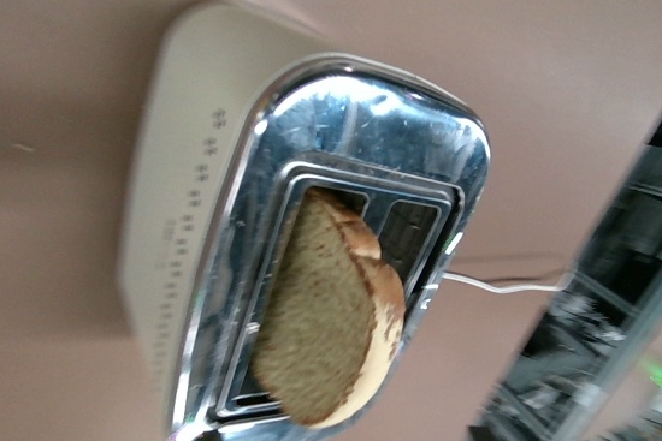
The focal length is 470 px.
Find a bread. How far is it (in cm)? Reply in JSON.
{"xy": [329, 311], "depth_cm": 21.2}
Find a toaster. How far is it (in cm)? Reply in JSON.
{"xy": [206, 221], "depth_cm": 20.2}
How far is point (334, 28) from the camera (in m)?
0.353
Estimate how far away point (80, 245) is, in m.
0.340
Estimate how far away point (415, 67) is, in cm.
41.0
